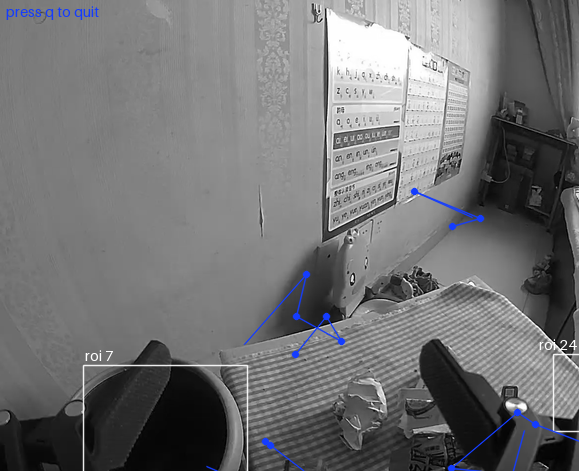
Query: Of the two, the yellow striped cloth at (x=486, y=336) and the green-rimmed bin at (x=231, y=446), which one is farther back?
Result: the yellow striped cloth
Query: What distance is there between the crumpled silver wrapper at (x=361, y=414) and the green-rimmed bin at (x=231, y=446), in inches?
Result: roughly 5.7 inches
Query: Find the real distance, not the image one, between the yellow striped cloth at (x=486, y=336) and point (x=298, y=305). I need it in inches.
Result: roughly 20.3 inches
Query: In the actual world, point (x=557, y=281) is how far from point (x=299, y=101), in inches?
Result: roughly 57.6 inches
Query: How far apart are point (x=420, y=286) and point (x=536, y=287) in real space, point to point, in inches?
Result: roughly 26.7 inches
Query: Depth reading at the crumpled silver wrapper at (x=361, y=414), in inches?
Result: roughly 11.1 inches
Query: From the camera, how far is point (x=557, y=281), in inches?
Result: roughly 41.7 inches
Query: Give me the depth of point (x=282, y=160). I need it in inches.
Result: roughly 23.9 inches
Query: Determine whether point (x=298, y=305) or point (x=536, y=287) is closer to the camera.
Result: point (x=298, y=305)
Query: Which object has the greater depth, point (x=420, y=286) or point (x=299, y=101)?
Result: point (x=420, y=286)
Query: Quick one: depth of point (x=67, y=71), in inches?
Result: roughly 10.9 inches
